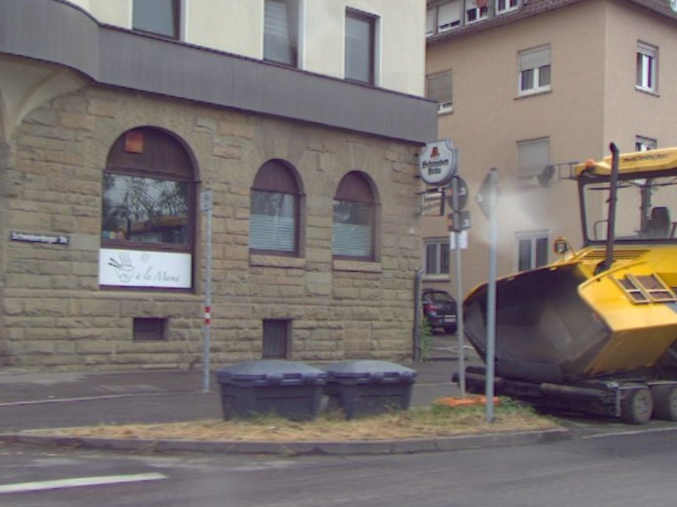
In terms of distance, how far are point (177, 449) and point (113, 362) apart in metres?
8.20

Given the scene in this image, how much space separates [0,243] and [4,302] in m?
0.98

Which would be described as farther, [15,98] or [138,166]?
[138,166]

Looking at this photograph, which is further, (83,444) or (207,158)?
(207,158)

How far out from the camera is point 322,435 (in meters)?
8.69

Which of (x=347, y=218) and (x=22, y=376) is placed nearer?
(x=22, y=376)

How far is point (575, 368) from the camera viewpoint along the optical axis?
12166mm

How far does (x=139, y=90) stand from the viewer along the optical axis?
654 inches

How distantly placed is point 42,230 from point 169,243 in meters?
2.77

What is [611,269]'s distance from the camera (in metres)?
12.5

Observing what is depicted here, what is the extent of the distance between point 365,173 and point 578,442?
11847 mm

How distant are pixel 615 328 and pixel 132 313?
29.0 feet

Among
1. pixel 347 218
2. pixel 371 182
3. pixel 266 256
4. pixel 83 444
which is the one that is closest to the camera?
pixel 83 444

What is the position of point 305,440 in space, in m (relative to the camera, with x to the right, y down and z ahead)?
(-0.33, 1.75, 8.62)

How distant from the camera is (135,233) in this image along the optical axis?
55.1ft

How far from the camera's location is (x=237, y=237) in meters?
18.1

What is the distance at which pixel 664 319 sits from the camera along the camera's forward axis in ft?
40.9

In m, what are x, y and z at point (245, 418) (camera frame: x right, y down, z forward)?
(-1.00, 1.69, 9.37)

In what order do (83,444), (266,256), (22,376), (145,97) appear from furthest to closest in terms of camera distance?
1. (266,256)
2. (145,97)
3. (22,376)
4. (83,444)

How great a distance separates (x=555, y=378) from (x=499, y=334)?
5.90 feet

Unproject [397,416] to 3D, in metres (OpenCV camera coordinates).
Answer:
(0.62, 1.70, 9.77)

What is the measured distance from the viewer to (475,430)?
9.59 meters

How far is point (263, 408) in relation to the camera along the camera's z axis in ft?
31.7
